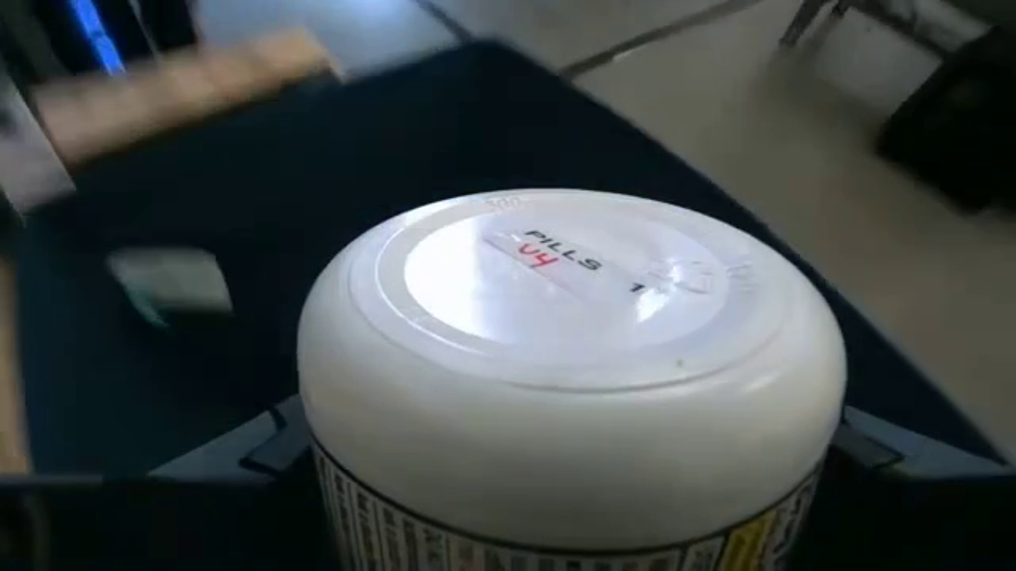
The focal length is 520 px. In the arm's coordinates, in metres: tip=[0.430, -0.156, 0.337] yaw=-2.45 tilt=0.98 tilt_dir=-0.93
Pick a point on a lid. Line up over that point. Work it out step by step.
Lid: pixel (572, 302)
Going straight down, the gripper lands at: (554, 372)
Error right in the picture ≈ -0.006 m (measured in the arm's xy plane; from this camera angle, the point appears right of the landing spot)
Error up in the picture ≈ -0.012 m (measured in the arm's xy plane; from this camera angle, the point appears above the landing spot)
Picture right, in the arm's axes = (cos(yaw), sin(yaw)) = (cos(-2.45), sin(-2.45)) = (-0.770, -0.638)
Picture up, in the arm's axes = (-sin(yaw), cos(yaw)) = (0.638, -0.770)
Move = error right * picture right + error up * picture up = -0.006 * (-0.770, -0.638) + (-0.012) * (0.638, -0.770) = (-0.003, 0.013) m
Target = tip + move = (0.430, -0.156) + (-0.003, 0.013) = (0.427, -0.143) m
Length of the move = sqrt((-0.003)^2 + 0.013^2) = 0.013 m
Already lined up (within 0.02 m)? 0.013 < 0.02, so yes
